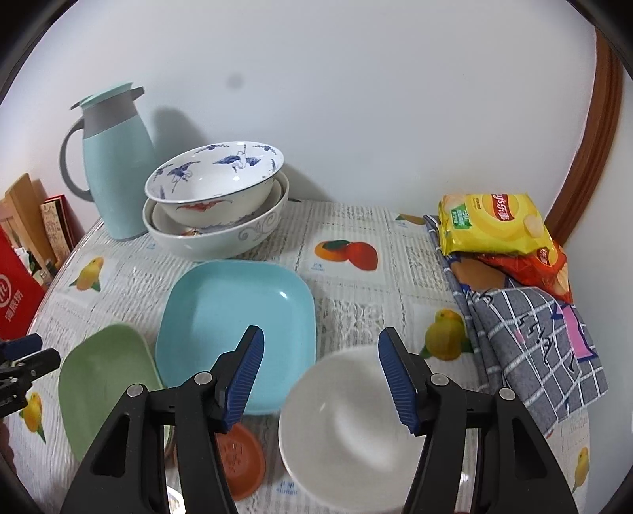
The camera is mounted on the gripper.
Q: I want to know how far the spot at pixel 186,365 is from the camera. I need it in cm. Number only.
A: 18.3
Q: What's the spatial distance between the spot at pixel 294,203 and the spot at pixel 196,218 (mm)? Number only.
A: 191
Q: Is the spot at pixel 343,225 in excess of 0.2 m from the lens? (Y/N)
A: Y
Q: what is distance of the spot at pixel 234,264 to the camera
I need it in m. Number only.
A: 0.230
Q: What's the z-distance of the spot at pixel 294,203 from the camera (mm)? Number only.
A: 386
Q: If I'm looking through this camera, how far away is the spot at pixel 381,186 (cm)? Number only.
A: 38.1
